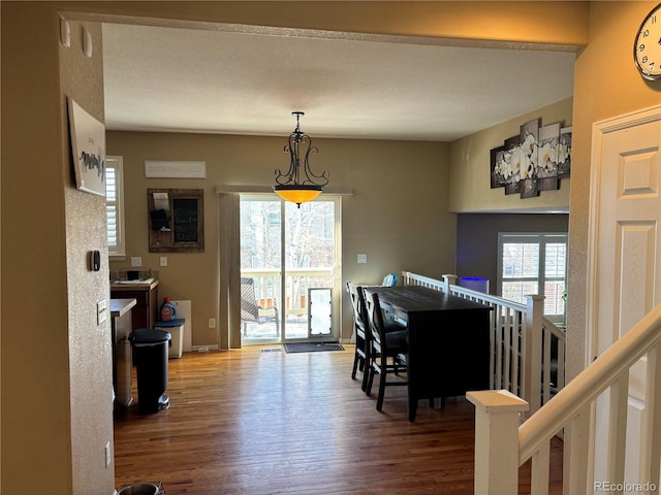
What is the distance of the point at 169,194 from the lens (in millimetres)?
5805

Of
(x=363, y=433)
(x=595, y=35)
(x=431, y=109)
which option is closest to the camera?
(x=595, y=35)

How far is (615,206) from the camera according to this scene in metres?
2.19

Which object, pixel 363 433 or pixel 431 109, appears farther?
pixel 431 109

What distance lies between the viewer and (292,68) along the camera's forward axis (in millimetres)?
3381

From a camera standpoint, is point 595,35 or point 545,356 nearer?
point 595,35

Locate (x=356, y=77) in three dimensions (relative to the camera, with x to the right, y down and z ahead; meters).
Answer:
(0.19, -1.26, 3.59)

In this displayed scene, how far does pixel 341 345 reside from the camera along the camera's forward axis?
6.17 m

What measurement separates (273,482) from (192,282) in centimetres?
344

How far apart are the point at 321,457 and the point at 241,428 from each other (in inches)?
30.2

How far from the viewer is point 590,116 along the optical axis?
92.4 inches

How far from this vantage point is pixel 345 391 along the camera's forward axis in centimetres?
448

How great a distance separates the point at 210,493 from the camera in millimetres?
2789

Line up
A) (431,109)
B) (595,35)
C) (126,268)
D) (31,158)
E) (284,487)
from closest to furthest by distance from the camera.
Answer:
(31,158)
(595,35)
(284,487)
(431,109)
(126,268)

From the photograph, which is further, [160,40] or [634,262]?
[160,40]

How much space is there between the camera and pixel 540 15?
7.39 ft

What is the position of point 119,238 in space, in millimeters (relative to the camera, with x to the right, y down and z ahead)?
(-2500, -104, 5746)

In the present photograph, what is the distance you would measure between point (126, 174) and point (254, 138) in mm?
1566

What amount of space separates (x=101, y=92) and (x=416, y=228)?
4.65m

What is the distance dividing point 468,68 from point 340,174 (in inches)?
117

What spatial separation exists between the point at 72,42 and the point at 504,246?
5.84 m

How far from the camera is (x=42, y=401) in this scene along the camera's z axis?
1.94 meters

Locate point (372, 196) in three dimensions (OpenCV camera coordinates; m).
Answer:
(0.55, -0.67, 6.33)
